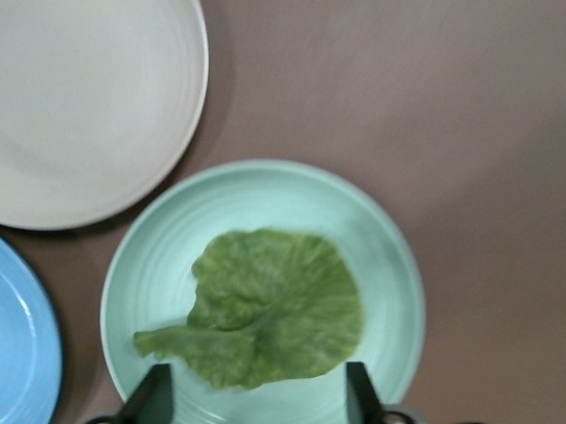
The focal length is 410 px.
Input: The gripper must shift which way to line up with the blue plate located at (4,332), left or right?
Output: left
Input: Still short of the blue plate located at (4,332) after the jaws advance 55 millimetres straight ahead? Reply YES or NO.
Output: YES
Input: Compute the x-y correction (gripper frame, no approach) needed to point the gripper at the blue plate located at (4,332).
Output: left by 175 millimetres / down by 20 millimetres
